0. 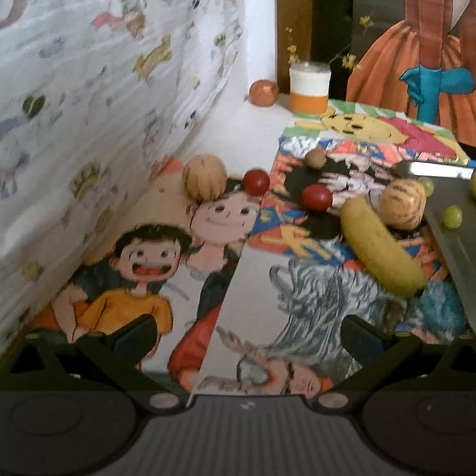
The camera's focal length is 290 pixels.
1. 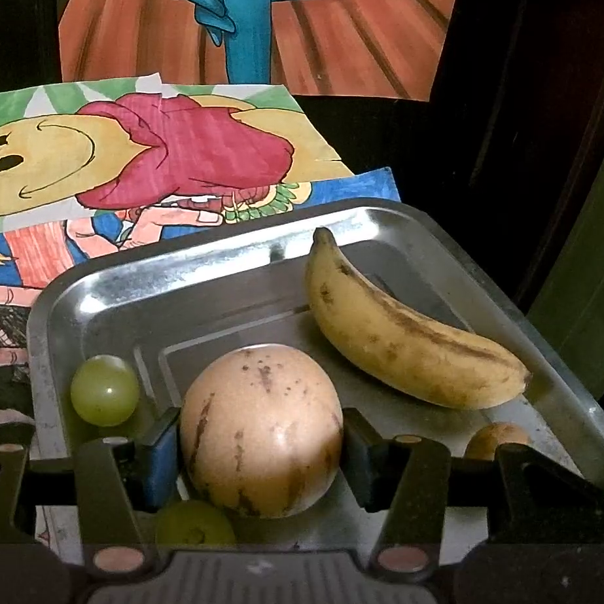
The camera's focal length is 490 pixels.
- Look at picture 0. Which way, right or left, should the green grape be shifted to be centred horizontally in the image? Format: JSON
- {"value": "left"}
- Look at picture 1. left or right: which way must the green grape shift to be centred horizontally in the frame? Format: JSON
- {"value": "right"}
